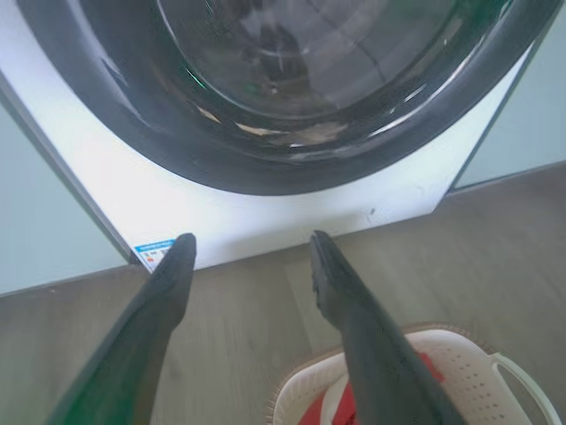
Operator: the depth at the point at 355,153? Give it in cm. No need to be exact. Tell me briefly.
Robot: Estimated at 38 cm.
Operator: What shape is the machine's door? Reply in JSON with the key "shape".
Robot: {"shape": "round"}
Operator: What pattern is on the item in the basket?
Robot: It has red and white areas that look like bold stripes.
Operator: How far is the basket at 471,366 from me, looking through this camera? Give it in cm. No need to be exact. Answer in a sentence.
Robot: That's 38 cm.
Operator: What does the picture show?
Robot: A gripper's two dark fingers point toward the front of a white washing machine or dryer with a round dark door, with a pale basket holding something red and white on the floor below.
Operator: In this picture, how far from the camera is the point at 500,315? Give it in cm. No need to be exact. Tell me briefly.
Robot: Close to 54 cm.
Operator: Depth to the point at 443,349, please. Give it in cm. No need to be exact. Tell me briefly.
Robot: Roughly 39 cm.
